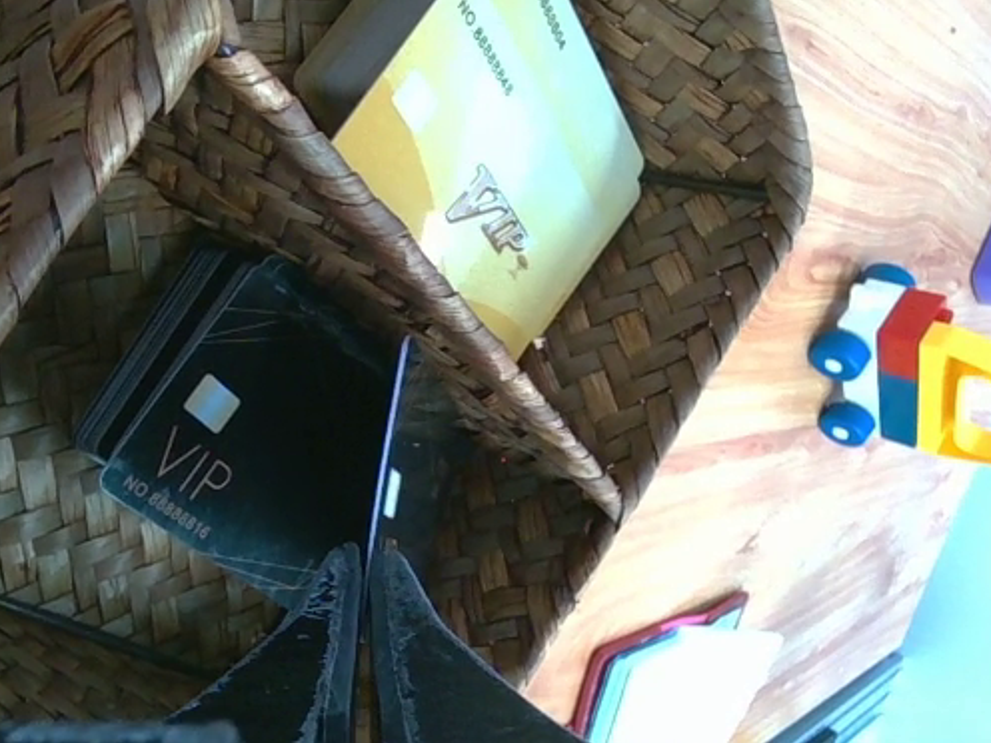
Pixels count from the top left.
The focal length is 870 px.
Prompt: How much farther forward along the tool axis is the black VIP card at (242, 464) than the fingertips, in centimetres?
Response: Roughly 3.5 centimetres ahead of the tips.

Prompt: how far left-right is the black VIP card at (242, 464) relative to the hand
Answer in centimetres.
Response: Roughly 2.6 centimetres left for the black VIP card at (242, 464).

